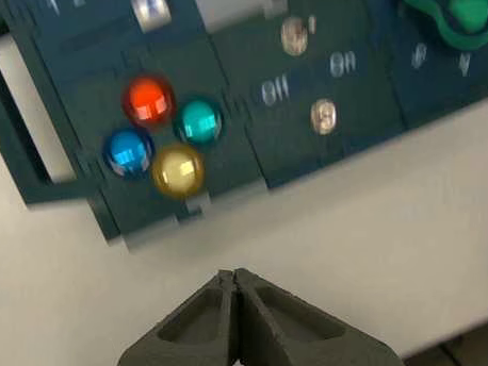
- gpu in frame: No.
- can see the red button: Yes.
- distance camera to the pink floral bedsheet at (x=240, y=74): Not in frame.
